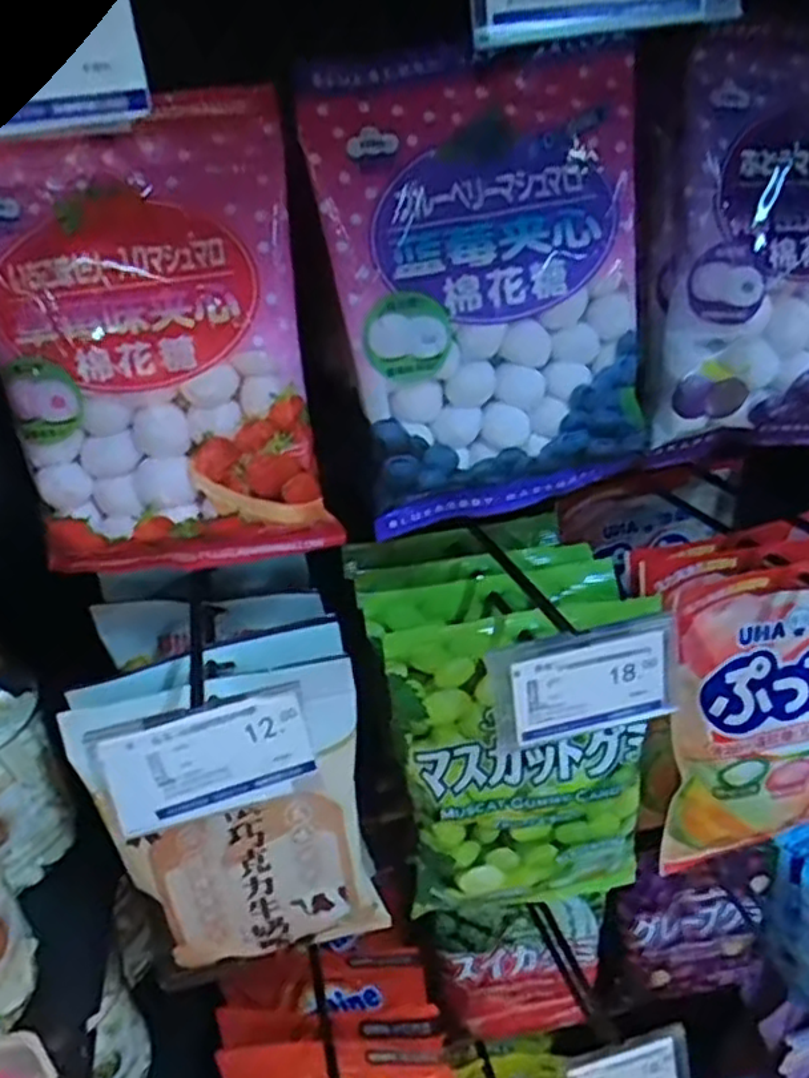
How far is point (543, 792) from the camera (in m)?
0.43
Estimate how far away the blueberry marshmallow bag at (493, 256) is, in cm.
35.0
